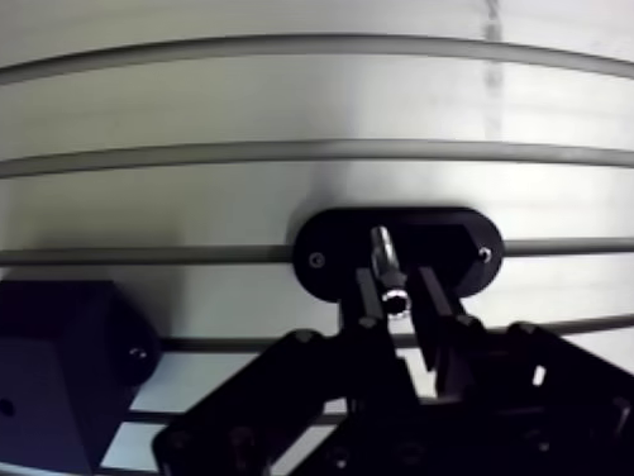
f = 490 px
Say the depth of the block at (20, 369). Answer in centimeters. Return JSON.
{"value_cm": 17.3}
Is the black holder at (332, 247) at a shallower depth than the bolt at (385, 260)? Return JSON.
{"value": false}
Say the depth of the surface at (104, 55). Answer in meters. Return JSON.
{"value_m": 0.211}
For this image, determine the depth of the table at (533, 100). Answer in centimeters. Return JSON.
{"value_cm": 21.9}
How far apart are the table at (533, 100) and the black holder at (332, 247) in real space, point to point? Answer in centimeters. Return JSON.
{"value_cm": 12.5}
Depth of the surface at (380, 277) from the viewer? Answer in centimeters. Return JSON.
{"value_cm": 18.7}
